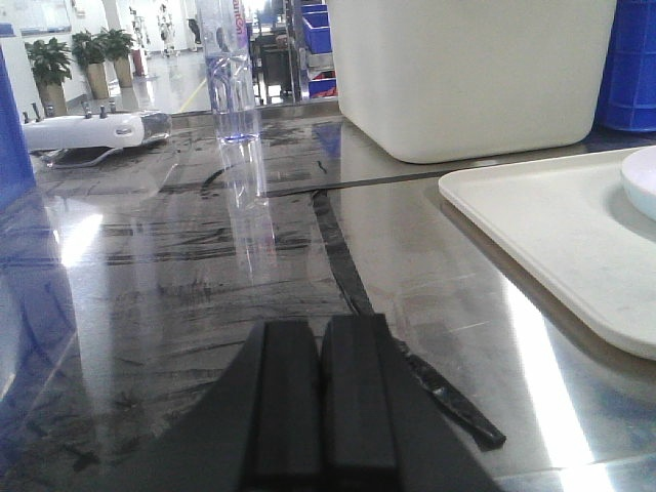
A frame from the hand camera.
### what depth is the point at (x=159, y=352) at
Report lengths in centimeters.
approximately 26.3cm

### Can you tell me whether the point at (x=323, y=388) or the point at (x=550, y=289) is closer to the camera?
the point at (x=323, y=388)

### depth of the point at (x=386, y=171)
Report lengths in centimeters.
approximately 51.1cm

### How far is the point at (x=233, y=398) from where the picture was taken, in centimeters?
approximately 8.4cm

### What depth would a depth sensor at the camera report for the point at (x=263, y=163), in centimeters?
approximately 58.1cm

### Tell me how far into the scene the point at (x=452, y=40) sits, measured from the camera. Report lengths in centimeters.
approximately 46.4cm

